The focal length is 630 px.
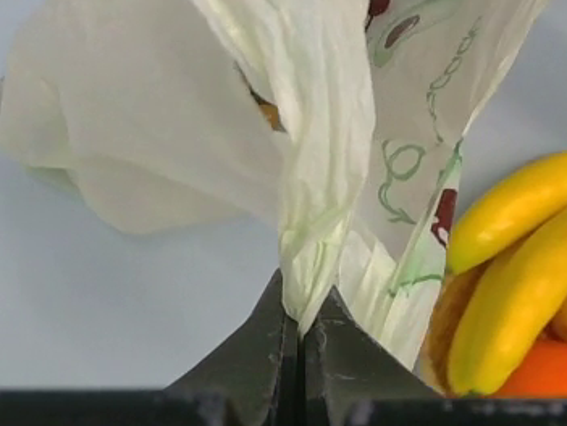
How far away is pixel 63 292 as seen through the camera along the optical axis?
38.7 centimetres

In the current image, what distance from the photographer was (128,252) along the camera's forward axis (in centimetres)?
39.2

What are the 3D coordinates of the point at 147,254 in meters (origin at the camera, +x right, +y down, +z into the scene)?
(-0.084, 0.024, 0.392)

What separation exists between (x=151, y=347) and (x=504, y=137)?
260 mm

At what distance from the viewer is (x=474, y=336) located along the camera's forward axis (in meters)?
0.325

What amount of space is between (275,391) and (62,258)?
1.109 ft

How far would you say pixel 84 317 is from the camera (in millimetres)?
384

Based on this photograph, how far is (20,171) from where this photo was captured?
1.337ft

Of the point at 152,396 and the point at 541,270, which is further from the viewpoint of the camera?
the point at 541,270

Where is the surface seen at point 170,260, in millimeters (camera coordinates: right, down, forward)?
(-70, 28, 392)

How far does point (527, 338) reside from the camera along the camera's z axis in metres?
0.311

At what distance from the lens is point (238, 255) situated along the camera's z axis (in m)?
0.393

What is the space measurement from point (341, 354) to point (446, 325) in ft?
0.909

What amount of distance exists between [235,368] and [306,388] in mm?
11

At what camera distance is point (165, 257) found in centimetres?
39.2

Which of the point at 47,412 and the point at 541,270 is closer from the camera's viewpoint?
the point at 47,412

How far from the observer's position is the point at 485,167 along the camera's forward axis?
40.8 cm

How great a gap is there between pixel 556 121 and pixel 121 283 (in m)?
0.298

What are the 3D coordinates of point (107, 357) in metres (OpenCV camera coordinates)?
(-0.104, 0.084, 0.378)

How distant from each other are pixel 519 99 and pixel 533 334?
0.177m

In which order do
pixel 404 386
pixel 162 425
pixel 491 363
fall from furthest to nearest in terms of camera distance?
pixel 491 363 → pixel 404 386 → pixel 162 425

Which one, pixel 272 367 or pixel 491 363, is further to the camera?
pixel 491 363

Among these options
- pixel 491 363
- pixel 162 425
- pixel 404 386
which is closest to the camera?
pixel 162 425
